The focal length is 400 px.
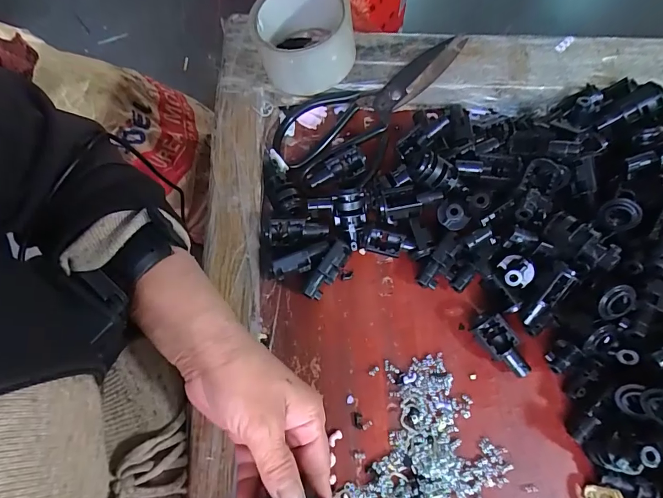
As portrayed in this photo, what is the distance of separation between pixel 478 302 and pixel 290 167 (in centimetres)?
20.2

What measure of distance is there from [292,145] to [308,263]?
0.12 metres

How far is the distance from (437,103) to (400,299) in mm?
199

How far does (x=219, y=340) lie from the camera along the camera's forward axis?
0.23 meters

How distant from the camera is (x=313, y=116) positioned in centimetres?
38.7

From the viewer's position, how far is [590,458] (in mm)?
299

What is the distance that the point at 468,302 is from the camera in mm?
339

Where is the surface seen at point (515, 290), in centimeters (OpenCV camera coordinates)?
(14.6, 3.3, 32.0)

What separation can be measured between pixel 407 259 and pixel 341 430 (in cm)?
14.6

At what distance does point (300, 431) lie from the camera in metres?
0.24

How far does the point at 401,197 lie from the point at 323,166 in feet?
0.25

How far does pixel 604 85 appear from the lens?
38.5 centimetres

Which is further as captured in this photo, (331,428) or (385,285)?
(385,285)

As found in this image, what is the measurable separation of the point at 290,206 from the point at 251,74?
150 mm

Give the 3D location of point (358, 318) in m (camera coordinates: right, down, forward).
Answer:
(0.022, 0.057, 0.331)

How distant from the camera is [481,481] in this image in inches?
11.52

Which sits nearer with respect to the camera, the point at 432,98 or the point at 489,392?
the point at 489,392

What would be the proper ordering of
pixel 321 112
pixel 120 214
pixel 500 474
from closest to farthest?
pixel 120 214
pixel 500 474
pixel 321 112

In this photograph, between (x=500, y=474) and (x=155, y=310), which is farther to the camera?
(x=500, y=474)

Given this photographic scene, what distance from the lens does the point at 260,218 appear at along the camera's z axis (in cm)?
34.0

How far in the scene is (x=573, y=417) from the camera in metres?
0.30

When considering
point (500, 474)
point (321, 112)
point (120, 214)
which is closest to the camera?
point (120, 214)

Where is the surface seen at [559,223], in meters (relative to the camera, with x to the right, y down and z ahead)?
(0.172, -0.019, 0.305)
